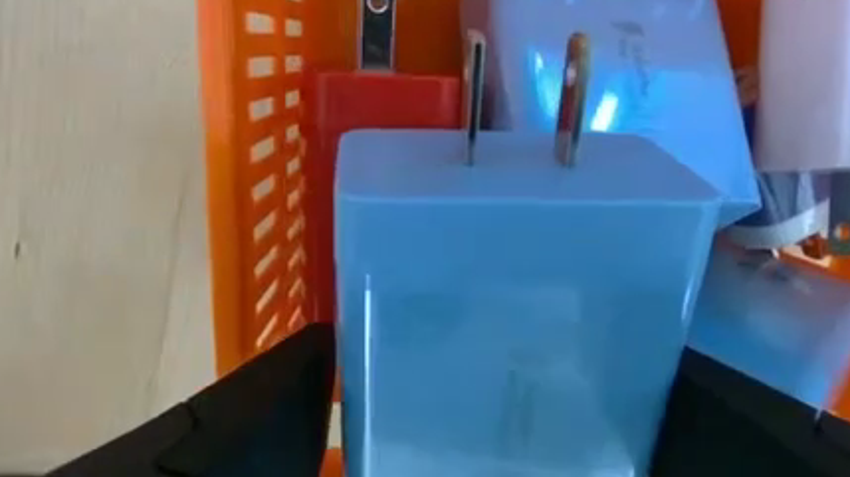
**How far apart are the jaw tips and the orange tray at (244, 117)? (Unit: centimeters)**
5.4

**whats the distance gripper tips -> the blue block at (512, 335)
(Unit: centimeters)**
3.1

